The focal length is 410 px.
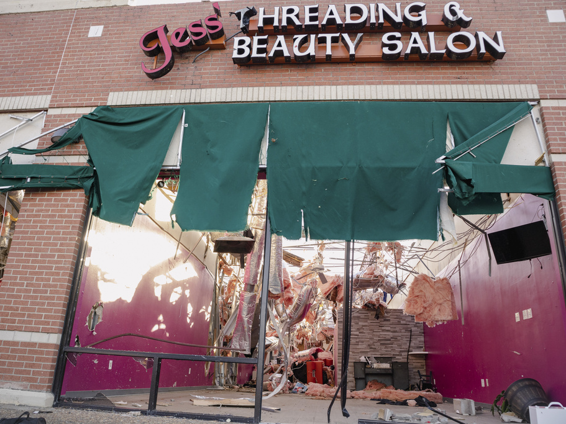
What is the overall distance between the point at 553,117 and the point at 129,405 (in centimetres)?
821

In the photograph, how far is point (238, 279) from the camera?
43.9ft

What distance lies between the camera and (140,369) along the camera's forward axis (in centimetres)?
886

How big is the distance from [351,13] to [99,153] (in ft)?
16.7

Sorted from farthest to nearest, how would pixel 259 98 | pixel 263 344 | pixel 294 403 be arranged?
1. pixel 294 403
2. pixel 259 98
3. pixel 263 344

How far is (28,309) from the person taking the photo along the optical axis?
243 inches

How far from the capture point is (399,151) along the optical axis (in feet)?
21.1

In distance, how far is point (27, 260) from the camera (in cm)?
643

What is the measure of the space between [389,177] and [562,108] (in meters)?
3.08

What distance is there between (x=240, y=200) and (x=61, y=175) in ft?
9.99

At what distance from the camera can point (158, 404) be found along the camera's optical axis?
273 inches

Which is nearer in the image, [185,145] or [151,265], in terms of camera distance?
[185,145]

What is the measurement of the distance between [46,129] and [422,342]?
46.1ft

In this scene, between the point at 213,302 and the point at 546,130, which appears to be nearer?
the point at 546,130

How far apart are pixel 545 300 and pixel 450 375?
20.2 feet

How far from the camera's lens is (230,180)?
641cm

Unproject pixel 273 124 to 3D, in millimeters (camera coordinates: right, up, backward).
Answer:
(-167, 1449, -6729)

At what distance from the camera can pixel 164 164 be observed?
676cm

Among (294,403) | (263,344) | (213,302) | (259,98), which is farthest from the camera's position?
(213,302)

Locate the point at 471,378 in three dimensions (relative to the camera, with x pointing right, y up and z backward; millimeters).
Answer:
(4843, -4289, -10519)

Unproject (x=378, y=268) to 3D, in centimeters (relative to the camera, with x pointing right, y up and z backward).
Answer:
(273, -161, -1166)

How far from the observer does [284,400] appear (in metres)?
9.95
